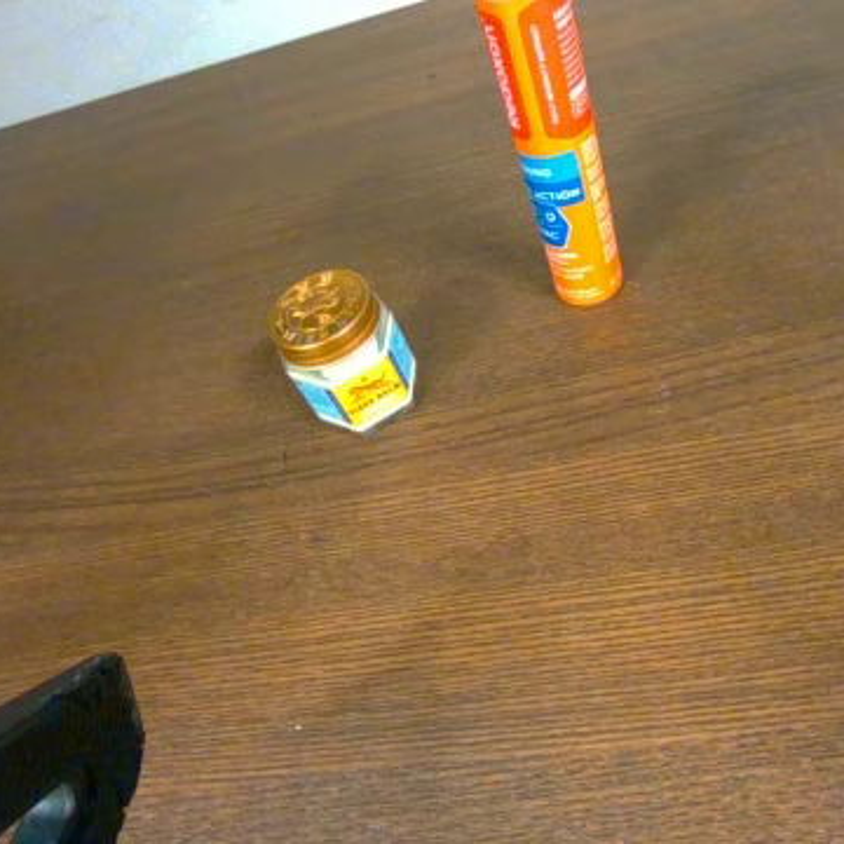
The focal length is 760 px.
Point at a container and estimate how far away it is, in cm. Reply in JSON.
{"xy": [528, 50], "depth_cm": 22.6}
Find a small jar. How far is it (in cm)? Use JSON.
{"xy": [336, 331], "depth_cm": 26.1}
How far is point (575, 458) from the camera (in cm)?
26.2
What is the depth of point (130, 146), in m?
0.522
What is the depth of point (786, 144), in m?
0.338
